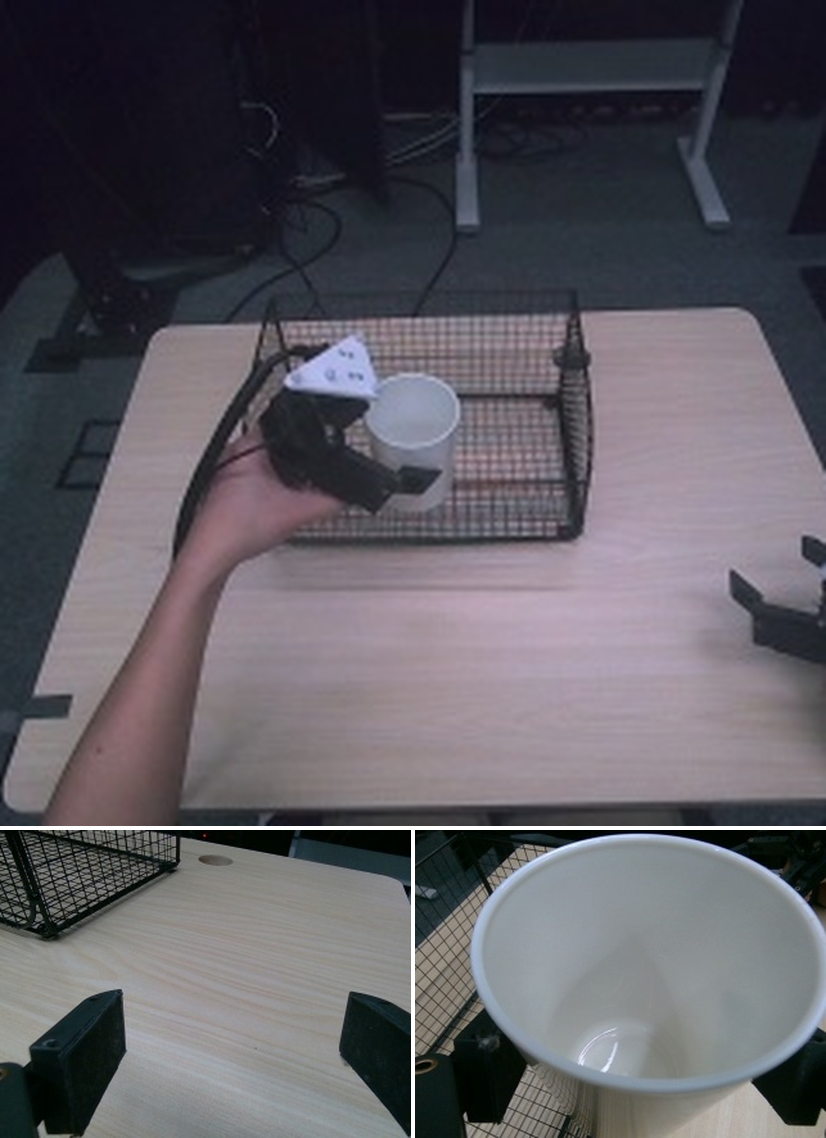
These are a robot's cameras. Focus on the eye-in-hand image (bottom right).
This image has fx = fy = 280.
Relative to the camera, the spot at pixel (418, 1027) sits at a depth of 32.0cm.
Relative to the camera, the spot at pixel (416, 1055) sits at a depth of 30.0cm.
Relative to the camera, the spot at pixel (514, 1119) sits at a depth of 25.8cm.
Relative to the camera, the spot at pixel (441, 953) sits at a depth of 39.5cm.
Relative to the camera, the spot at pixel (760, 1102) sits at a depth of 26.5cm.
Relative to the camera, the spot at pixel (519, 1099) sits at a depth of 26.8cm.
